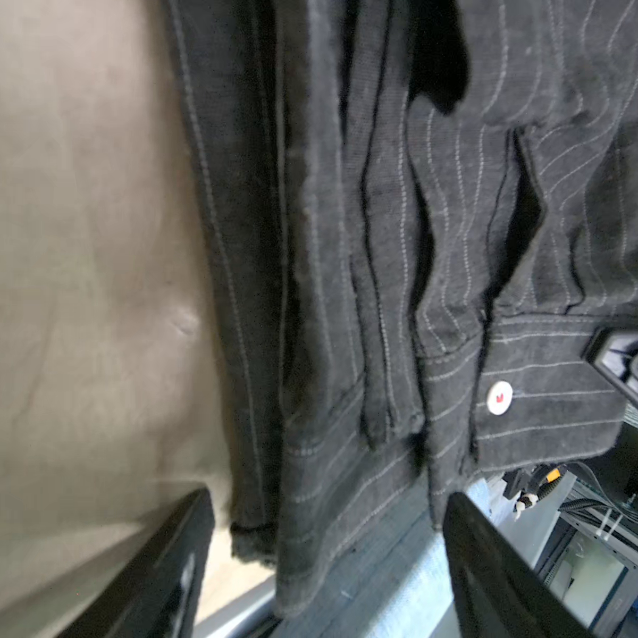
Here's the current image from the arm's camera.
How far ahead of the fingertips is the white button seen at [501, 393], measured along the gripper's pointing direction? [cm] 3.9 centimetres or so.
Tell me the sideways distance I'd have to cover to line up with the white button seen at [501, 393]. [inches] 2.5 inches right, more or less.
